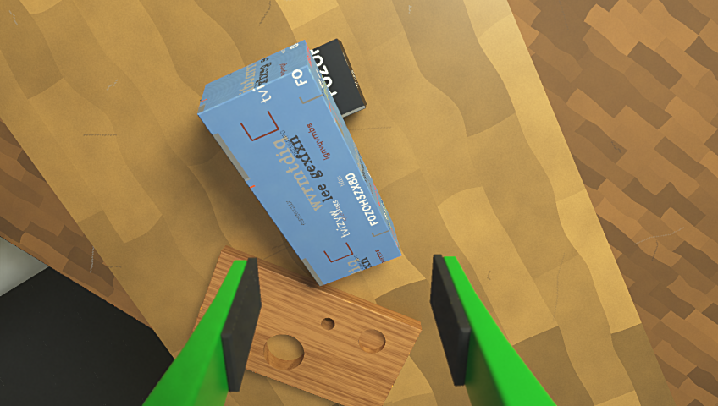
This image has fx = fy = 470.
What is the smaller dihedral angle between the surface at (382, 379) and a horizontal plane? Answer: 0°
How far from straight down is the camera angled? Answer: 16°
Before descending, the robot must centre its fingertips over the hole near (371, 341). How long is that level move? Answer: 0.124 meters
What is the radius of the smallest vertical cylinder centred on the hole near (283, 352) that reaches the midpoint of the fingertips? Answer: 0.143 meters
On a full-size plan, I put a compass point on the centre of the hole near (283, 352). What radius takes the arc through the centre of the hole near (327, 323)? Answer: 0.037 meters
